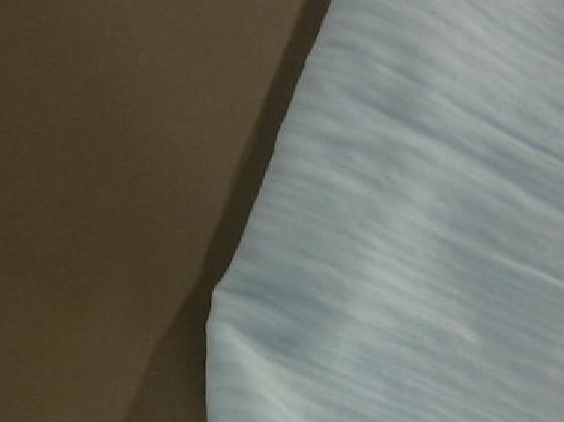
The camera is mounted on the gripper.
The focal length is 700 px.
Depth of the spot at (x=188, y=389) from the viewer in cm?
18 centimeters

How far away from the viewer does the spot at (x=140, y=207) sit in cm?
18 centimeters

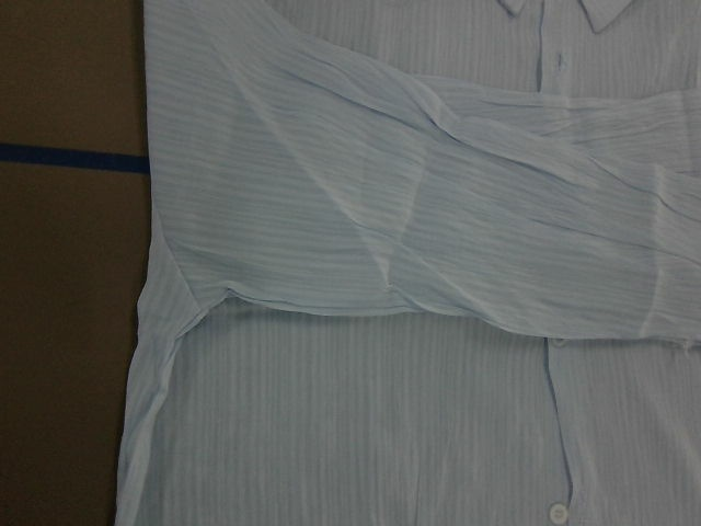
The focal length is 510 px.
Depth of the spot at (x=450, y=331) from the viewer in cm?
31 centimeters

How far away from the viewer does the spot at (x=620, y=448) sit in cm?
32 centimeters

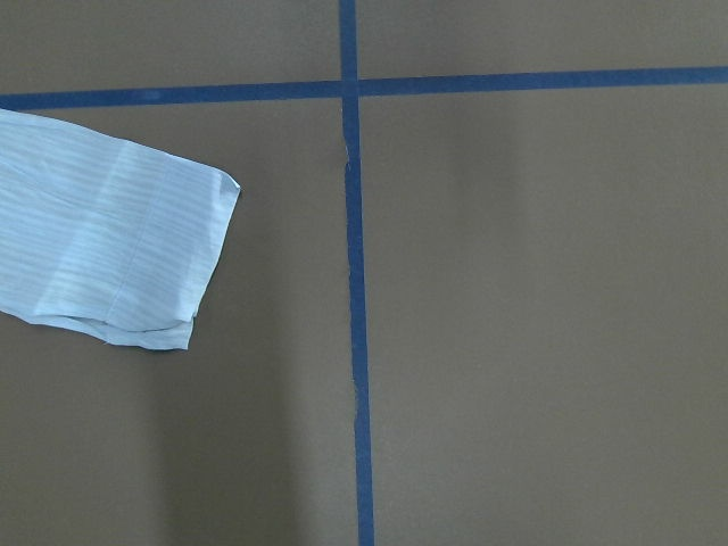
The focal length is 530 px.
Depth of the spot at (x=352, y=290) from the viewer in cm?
33 centimeters

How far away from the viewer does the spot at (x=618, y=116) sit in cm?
33 centimeters

